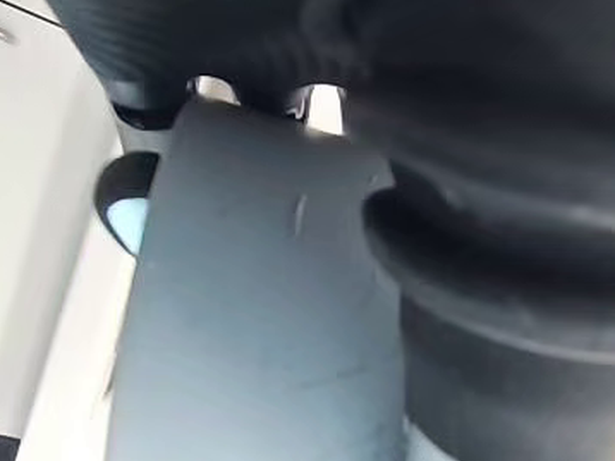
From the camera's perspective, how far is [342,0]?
0.062 m

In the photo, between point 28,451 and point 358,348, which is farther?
point 28,451

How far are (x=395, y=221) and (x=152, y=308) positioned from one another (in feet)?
0.139

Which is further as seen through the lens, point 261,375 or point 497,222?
point 261,375

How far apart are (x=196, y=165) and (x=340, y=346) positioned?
0.038 metres

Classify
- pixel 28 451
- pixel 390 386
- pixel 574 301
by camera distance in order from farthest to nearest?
pixel 28 451 > pixel 390 386 > pixel 574 301

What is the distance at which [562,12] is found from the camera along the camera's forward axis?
4.6 centimetres

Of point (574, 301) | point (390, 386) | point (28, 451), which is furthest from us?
point (28, 451)

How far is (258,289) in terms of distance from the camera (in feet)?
0.276

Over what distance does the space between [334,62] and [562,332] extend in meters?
0.049

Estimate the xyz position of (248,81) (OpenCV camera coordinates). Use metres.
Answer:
(-0.009, -0.025, 0.093)

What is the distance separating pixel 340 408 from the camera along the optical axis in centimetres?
8.0

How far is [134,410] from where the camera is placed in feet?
0.269

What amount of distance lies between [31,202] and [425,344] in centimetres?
58.6

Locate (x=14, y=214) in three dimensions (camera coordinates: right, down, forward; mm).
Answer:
(-281, -13, 581)

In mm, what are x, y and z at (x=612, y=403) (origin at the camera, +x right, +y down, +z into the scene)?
(35, 20, 54)

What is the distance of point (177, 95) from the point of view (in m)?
0.100

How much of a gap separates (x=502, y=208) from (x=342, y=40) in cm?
3.1

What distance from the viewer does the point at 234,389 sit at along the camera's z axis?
8.1 centimetres

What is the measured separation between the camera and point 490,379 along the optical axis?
57 mm

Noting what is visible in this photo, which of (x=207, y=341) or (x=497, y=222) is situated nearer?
(x=497, y=222)

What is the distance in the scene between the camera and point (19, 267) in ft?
1.940

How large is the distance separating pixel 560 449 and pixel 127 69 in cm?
8.7
